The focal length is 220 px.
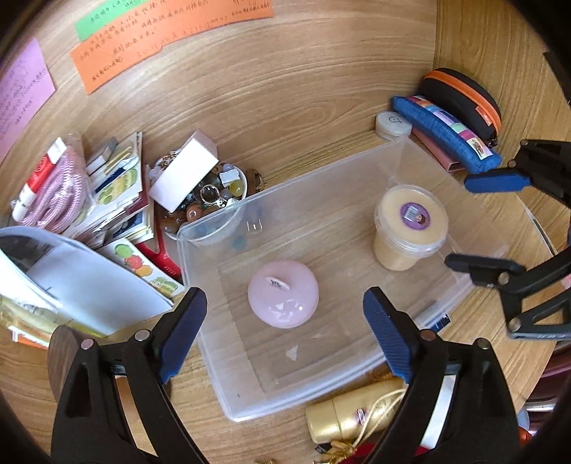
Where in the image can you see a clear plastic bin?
(303, 181)

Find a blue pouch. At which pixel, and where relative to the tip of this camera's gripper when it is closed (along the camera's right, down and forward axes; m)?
[446, 128], offset (0.235, -0.185, 0.100)

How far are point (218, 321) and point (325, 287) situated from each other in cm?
11.4

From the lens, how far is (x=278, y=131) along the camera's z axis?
270 millimetres

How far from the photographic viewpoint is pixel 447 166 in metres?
0.259

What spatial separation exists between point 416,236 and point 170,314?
0.564 feet

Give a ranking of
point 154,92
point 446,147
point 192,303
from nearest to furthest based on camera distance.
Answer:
point 192,303 → point 154,92 → point 446,147

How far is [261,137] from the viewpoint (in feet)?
0.872

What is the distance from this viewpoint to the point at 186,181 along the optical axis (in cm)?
18.3

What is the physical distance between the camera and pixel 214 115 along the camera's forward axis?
0.707ft

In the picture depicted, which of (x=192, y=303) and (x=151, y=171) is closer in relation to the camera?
(x=192, y=303)

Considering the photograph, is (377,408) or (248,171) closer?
(377,408)

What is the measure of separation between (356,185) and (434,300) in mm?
150

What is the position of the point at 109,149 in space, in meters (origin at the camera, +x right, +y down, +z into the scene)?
(-0.174, -0.081, 0.153)

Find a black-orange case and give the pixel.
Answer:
[464, 96]

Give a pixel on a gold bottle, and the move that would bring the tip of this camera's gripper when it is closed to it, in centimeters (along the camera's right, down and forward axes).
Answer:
(349, 413), offset (4.9, 10.6, -0.9)

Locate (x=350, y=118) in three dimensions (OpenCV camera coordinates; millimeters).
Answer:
(102, -178, 303)

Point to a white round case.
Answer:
[392, 124]

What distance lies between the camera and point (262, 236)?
0.238 meters

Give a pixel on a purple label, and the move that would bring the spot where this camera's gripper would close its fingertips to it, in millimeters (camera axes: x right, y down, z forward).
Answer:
[410,218], offset (102, -46, 30)

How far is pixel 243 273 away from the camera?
229 mm

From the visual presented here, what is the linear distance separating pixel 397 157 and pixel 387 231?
115 mm

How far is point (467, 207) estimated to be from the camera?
22.8cm
